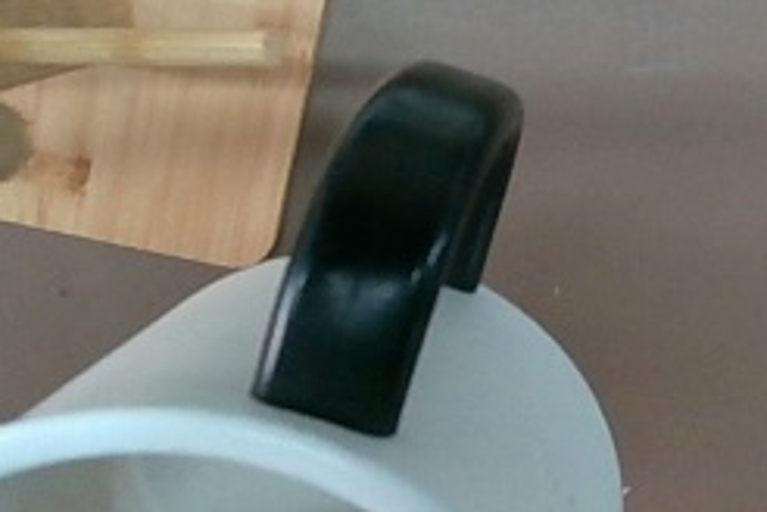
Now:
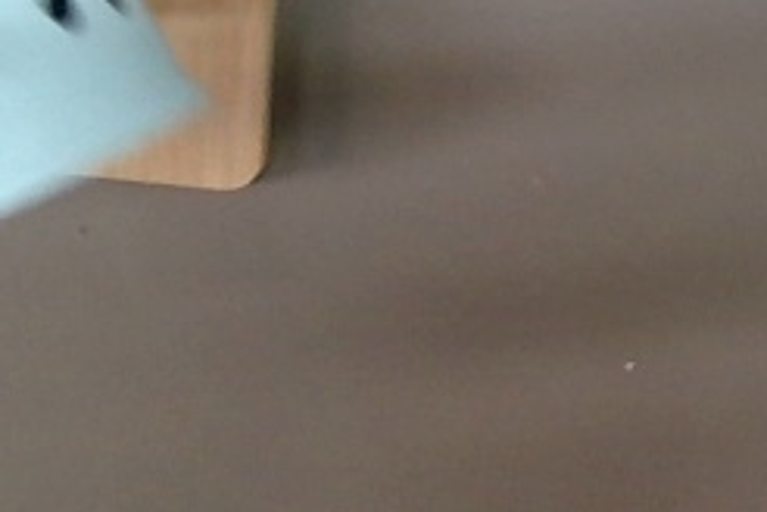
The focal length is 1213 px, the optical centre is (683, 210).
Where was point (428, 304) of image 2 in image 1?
hidden
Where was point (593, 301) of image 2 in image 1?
hidden
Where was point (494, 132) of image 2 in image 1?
[521, 236]
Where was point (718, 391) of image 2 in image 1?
out of view
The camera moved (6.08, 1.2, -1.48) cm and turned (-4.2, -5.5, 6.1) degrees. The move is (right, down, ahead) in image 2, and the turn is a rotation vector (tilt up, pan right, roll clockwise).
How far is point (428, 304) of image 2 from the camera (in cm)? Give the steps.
Same point in image 1: hidden, so can't triangulate
Depth ≈ 52.9 cm
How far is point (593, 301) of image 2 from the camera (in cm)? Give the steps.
Same point in image 1: hidden, so can't triangulate
Depth ≈ 53.5 cm
